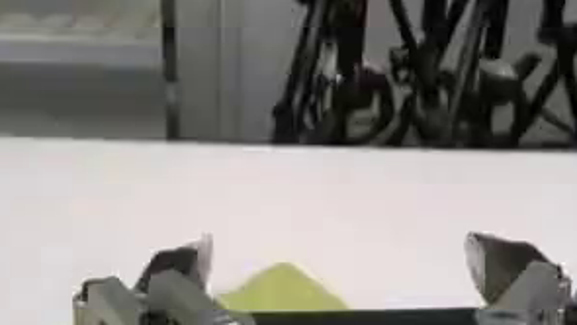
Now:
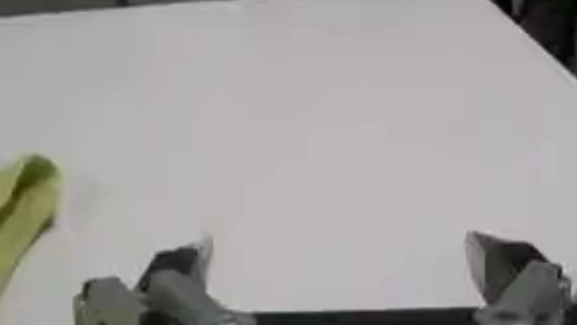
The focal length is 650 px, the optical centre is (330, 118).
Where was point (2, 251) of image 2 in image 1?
out of view
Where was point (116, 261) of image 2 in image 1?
out of view
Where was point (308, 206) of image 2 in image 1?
out of view
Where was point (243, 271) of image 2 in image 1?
out of view
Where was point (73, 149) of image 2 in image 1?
out of view
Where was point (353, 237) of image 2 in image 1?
out of view
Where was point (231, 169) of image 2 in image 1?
out of view
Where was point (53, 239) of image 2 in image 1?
out of view
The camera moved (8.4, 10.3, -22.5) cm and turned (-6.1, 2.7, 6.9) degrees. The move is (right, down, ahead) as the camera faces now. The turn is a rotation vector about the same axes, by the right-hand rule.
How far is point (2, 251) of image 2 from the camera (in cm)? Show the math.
Same point in image 1: out of view, so can't triangulate
Depth ≈ 35.6 cm
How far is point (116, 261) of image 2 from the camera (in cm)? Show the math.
Same point in image 1: out of view, so can't triangulate
Depth ≈ 35.5 cm
